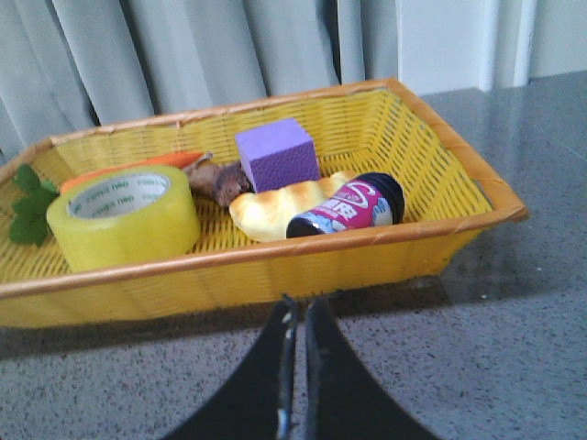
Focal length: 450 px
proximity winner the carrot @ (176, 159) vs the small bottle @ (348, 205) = the small bottle
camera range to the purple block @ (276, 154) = 0.376 m
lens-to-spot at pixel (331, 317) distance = 0.101 m
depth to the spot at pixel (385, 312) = 0.293 m
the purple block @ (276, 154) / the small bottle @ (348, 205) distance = 0.102 m
